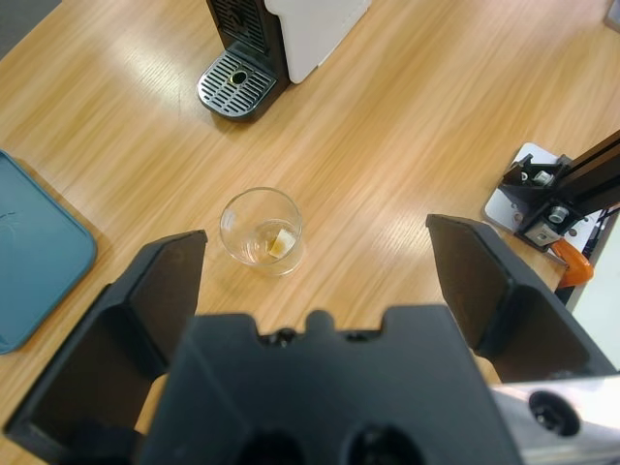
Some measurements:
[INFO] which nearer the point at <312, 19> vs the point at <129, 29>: point at <312, 19>
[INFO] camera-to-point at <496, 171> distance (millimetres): 341
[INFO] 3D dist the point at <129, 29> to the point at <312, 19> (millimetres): 290
